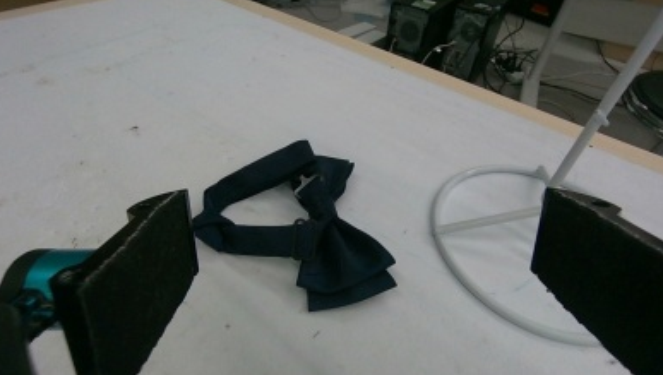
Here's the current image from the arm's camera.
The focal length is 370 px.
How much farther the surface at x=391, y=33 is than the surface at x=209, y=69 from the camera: 1165 mm.
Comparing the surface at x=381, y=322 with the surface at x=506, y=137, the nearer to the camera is the surface at x=381, y=322.
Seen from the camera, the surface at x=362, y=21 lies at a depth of 2250 mm.
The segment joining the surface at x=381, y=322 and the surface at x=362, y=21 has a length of 2325 mm.
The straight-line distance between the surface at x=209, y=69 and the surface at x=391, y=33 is 1325 mm.
